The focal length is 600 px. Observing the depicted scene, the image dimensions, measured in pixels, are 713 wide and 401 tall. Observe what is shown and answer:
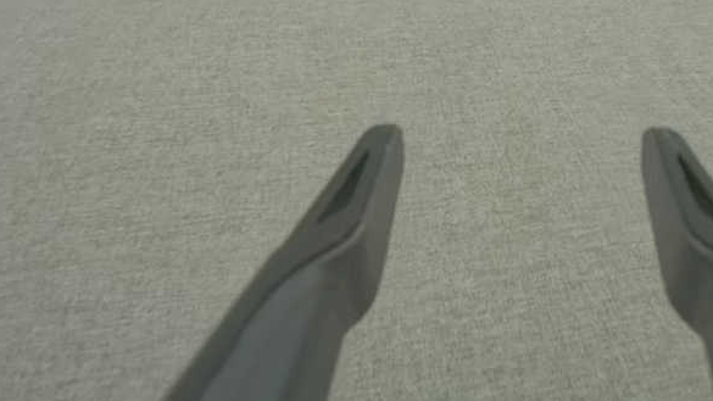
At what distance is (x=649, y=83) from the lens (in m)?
0.241

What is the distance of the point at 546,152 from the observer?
0.710 ft

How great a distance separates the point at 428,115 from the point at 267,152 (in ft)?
0.204

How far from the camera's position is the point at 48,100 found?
26.5cm

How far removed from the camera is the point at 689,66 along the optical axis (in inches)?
9.78

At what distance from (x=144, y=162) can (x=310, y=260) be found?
0.168 meters

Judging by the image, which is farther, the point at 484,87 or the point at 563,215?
the point at 484,87

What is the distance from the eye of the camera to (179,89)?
0.262m

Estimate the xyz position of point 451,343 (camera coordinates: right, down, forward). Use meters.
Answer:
(0.027, 0.040, 0.172)

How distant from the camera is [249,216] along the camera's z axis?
0.690 ft

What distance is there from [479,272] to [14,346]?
12.9 centimetres

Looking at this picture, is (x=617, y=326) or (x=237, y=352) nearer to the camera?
(x=237, y=352)

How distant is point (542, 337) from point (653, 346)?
0.032 meters

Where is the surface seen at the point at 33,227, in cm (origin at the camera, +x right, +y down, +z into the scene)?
(-10.0, 0.7, 21.7)

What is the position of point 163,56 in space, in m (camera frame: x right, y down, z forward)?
(-0.083, -0.064, 0.281)

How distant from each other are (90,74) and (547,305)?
212 mm

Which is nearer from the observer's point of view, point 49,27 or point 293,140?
point 293,140

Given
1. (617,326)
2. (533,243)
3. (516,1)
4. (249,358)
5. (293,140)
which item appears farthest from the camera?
(516,1)

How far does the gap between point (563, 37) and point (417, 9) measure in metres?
0.079

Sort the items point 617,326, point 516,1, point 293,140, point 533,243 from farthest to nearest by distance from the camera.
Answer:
point 516,1, point 293,140, point 533,243, point 617,326

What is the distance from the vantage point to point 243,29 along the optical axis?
296 mm

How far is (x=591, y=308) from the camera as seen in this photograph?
0.567 ft

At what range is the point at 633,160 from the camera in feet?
0.688
